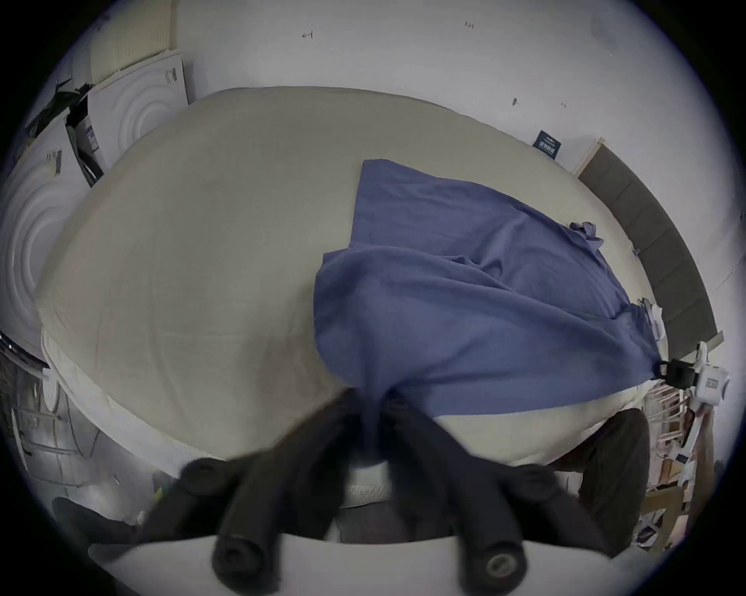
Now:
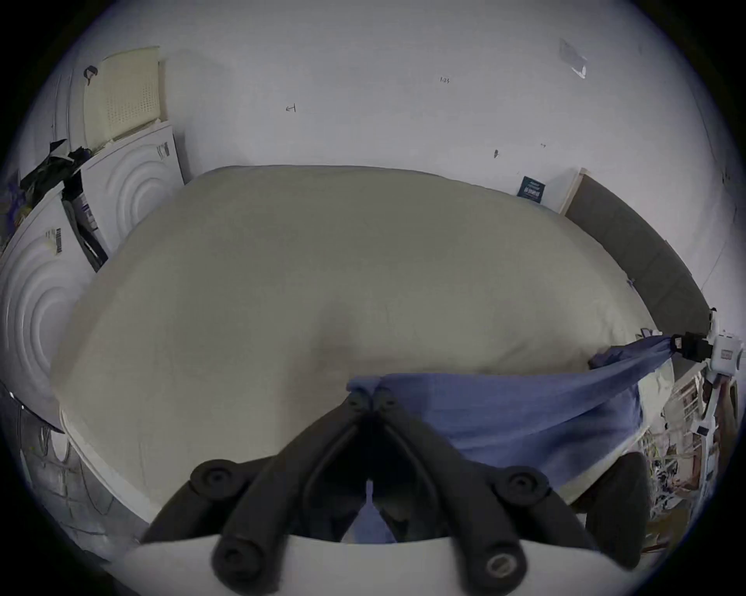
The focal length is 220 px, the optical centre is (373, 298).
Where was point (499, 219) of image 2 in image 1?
[511, 154]
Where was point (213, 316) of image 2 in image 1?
[208, 179]
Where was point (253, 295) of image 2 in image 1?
[252, 161]
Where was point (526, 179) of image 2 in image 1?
[542, 134]
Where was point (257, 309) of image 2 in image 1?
[255, 170]
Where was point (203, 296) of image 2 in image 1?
[200, 168]
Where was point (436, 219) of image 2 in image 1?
[447, 135]
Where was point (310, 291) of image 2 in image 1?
[314, 158]
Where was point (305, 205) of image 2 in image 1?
[314, 108]
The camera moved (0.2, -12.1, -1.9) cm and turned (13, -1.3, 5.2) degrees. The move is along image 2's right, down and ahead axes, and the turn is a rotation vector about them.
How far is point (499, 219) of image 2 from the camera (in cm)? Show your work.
In image 1: (511, 154)
Lens distortion: too large to triangulate
Depth: about 63.9 cm
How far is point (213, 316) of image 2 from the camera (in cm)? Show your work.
In image 1: (208, 179)
Lens distortion: too large to triangulate
Depth: about 28.3 cm
